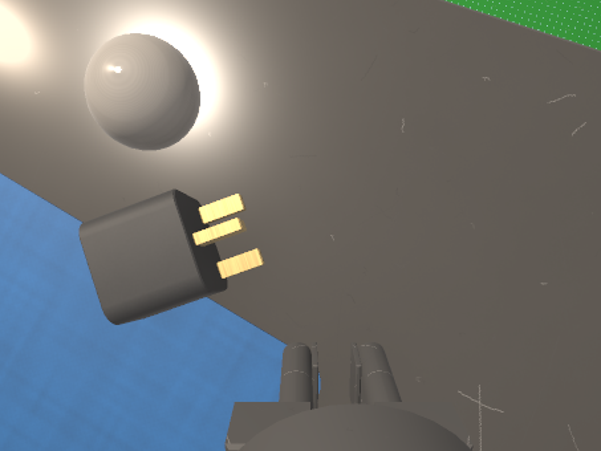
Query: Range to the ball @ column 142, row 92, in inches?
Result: 5.8
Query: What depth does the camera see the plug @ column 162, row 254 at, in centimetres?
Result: 14.3
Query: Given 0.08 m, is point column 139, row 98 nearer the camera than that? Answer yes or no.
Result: No.
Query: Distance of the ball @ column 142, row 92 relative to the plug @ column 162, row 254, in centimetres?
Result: 5.3
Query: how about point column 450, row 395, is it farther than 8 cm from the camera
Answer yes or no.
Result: Yes.
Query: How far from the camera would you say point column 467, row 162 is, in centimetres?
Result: 17.4
